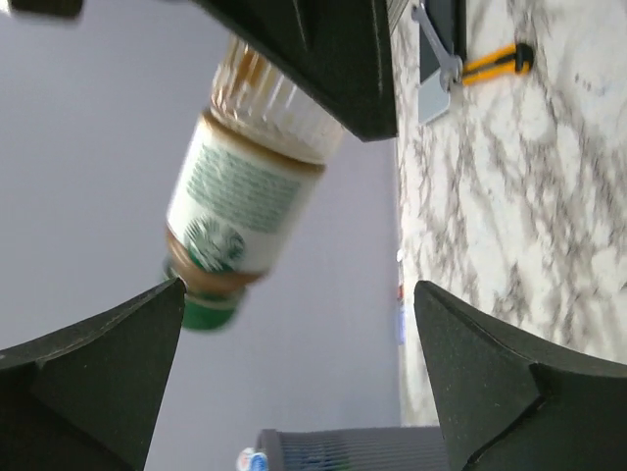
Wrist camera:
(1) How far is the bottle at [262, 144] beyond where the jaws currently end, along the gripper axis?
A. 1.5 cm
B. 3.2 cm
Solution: B.
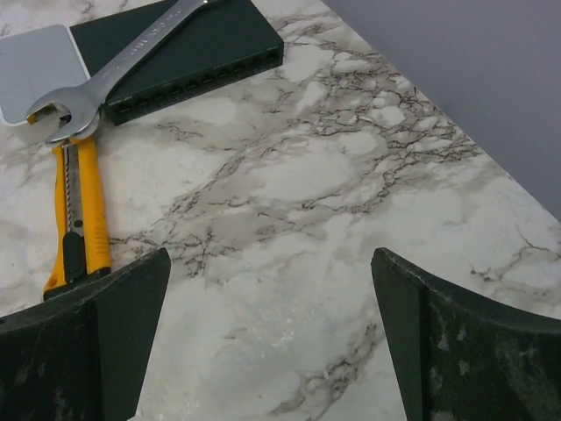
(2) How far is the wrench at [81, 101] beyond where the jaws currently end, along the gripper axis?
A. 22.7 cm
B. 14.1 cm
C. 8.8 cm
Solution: B.
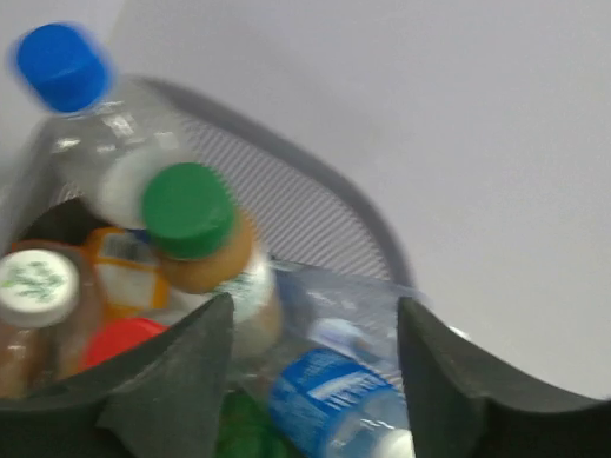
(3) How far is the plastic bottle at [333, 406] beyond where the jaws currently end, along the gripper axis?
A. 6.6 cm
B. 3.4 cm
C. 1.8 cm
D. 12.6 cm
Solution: C.
